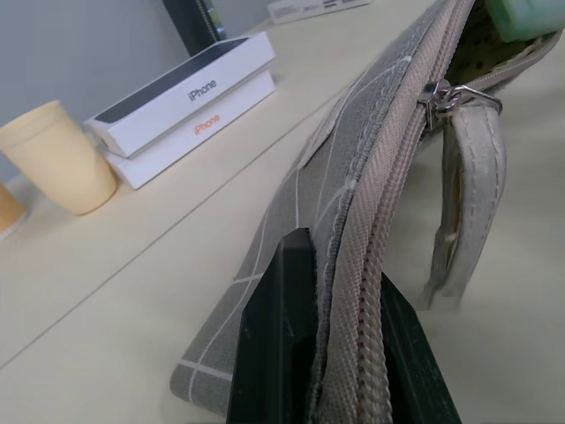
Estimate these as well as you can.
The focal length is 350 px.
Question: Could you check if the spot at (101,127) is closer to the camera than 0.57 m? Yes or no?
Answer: yes

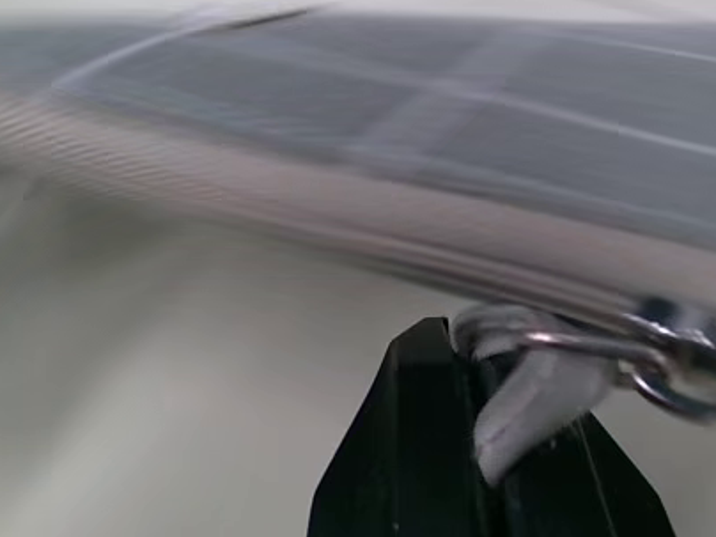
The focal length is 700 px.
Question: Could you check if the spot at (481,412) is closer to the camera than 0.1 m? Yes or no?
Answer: yes

